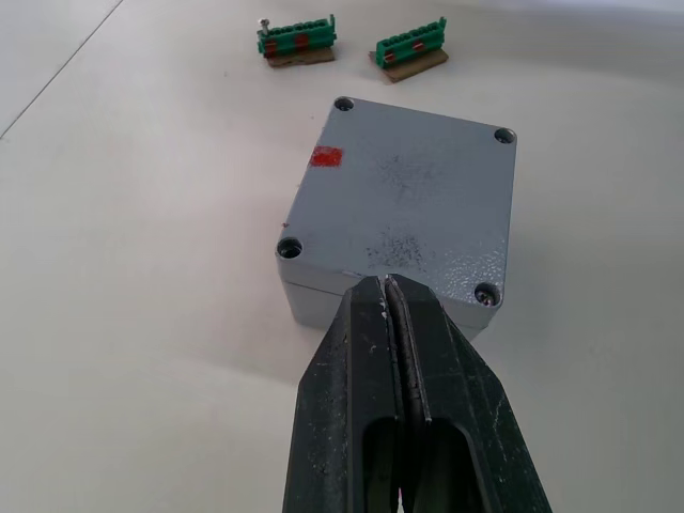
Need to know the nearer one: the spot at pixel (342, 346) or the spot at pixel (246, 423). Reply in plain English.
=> Out of the spot at pixel (342, 346) and the spot at pixel (246, 423), closest to the camera is the spot at pixel (342, 346).
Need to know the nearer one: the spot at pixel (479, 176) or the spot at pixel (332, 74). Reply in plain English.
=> Out of the spot at pixel (479, 176) and the spot at pixel (332, 74), closest to the camera is the spot at pixel (479, 176).
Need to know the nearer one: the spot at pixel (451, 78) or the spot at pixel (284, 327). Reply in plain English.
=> Out of the spot at pixel (451, 78) and the spot at pixel (284, 327), closest to the camera is the spot at pixel (284, 327).
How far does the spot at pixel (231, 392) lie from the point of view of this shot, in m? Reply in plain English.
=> Measured from the camera, the spot at pixel (231, 392) is 0.142 m away.
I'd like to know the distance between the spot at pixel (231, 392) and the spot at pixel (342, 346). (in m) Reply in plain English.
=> Taking depth into account, the spot at pixel (231, 392) and the spot at pixel (342, 346) are 0.089 m apart.
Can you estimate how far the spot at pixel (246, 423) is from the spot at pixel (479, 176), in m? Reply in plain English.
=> The distance of the spot at pixel (479, 176) from the spot at pixel (246, 423) is about 0.110 m.
